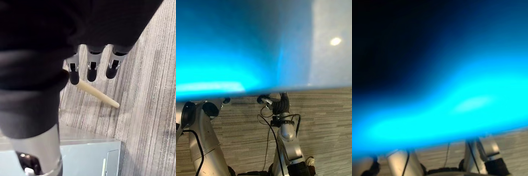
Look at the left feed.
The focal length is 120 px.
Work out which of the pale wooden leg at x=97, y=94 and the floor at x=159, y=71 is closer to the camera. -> The pale wooden leg.
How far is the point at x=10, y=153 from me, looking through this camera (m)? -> About 0.189 m.
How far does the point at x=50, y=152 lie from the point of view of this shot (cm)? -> About 7.0 cm.
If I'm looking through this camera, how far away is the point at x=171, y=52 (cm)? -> About 47.4 cm.
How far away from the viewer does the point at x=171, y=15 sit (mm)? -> About 516 mm.
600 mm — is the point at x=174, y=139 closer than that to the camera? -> Yes.
